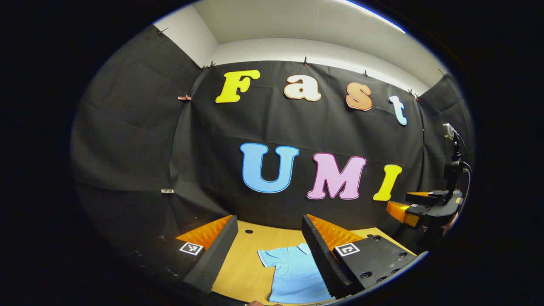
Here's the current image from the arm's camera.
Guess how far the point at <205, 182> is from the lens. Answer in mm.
803 millimeters.
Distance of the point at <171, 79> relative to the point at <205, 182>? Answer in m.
0.827 meters.
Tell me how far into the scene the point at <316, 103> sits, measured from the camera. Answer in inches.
29.7 inches.
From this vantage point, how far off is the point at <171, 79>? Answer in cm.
56.2 centimeters.
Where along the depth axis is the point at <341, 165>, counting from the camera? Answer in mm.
719 millimeters.
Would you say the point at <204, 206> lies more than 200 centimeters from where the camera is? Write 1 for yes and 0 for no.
0
